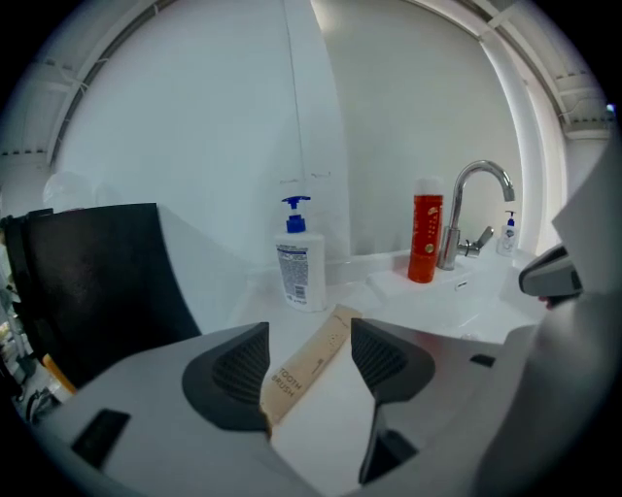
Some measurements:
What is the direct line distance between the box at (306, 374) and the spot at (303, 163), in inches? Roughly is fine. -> My estimate is 14 in.
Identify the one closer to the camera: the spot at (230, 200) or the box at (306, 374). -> The box at (306, 374) is closer.
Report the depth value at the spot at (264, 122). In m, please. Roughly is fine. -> The camera is 0.26 m from the spot at (264, 122).
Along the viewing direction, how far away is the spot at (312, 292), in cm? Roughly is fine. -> Its depth is about 24 cm.
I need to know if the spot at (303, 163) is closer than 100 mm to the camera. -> no
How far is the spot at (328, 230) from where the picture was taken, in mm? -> Roughly 324 mm from the viewpoint.
